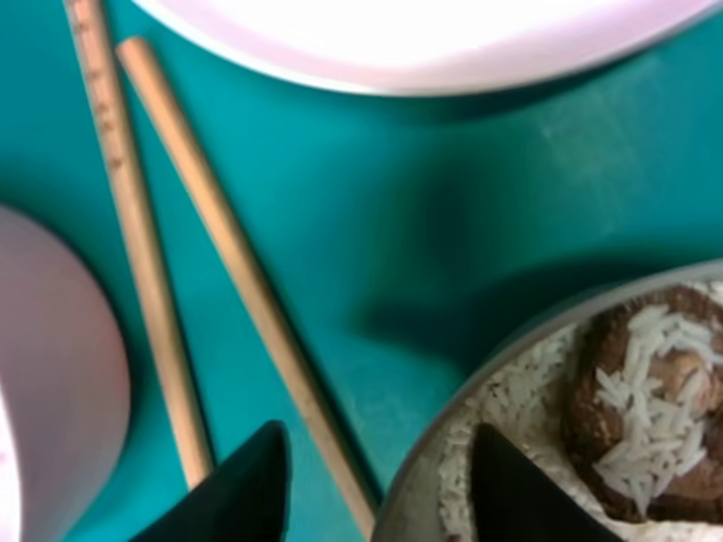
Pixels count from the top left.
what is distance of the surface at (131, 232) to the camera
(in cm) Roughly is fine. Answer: 13 cm
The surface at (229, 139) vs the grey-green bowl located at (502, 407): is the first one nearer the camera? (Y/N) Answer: N
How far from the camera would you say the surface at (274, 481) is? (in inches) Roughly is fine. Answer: 3 in
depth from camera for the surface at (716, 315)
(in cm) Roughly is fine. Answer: 8 cm
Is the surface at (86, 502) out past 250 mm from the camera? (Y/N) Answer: N
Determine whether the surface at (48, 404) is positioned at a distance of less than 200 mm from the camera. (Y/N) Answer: Y
